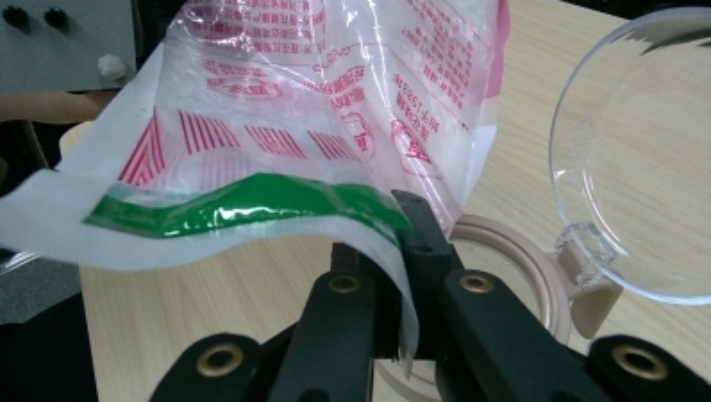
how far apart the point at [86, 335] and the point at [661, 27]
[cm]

The distance separating the point at [86, 335] and the point at [661, 27] is roughly 46.2 cm.

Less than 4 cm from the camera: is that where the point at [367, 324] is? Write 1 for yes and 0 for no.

0

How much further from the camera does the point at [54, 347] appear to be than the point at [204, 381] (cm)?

Relative to the camera, the point at [54, 347] is deeper than the point at [204, 381] by 30.5 cm.

